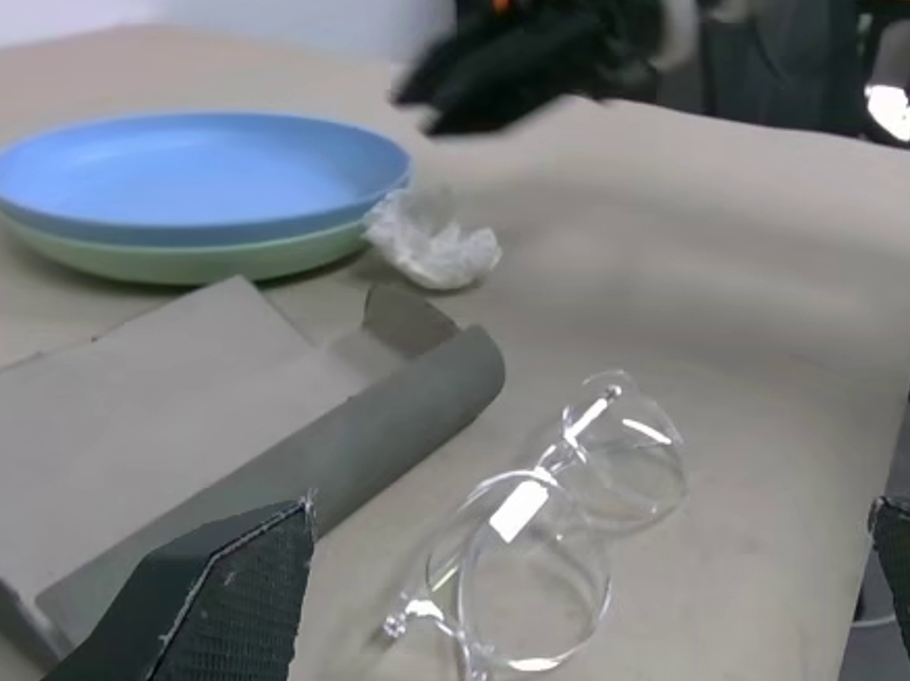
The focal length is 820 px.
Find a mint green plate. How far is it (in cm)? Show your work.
Location: (271, 258)
Edge pixels: (29, 248), (345, 256)
Size in pixels = sqrt((345 - 29)^2 + (256 - 248)^2) = 316 px
Actual size ≈ 13.7 cm
Distance = focal length * actual size / size in pixels = 820 * 13.7 / 316 = 35.6 cm
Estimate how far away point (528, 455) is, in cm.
27.6
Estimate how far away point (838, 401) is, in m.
0.32
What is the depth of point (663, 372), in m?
0.33
